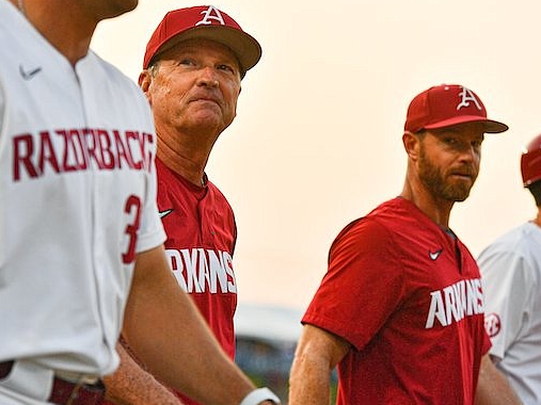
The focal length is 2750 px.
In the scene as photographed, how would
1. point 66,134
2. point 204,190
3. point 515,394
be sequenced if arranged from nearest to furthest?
1. point 66,134
2. point 204,190
3. point 515,394

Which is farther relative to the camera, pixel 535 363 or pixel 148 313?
pixel 535 363

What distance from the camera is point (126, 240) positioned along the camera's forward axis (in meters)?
5.85

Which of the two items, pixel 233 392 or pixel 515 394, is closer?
pixel 233 392

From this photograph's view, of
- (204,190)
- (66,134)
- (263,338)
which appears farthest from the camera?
(263,338)

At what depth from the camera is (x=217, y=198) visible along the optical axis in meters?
9.39

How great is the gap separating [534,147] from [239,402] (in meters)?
8.12

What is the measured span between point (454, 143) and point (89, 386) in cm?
616

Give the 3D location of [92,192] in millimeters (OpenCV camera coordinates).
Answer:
(-353, -20, 5439)

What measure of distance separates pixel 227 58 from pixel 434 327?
4.96 ft

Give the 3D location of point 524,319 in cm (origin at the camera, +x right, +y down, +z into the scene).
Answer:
(116, 54, 1259)

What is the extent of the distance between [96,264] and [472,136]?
6.42 metres

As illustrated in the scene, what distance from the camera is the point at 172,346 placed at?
245 inches

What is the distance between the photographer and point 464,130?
11.7 m

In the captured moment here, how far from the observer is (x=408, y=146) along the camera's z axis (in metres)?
11.8

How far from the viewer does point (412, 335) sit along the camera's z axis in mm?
10387

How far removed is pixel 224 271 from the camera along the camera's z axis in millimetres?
8796

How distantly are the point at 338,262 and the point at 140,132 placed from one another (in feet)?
15.1

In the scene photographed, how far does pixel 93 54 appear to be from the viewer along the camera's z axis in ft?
19.7

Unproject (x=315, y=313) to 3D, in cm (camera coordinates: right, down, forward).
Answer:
(17, 42, 1036)

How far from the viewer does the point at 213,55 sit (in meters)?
9.49

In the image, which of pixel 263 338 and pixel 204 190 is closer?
pixel 204 190

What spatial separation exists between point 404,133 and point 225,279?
3.22m
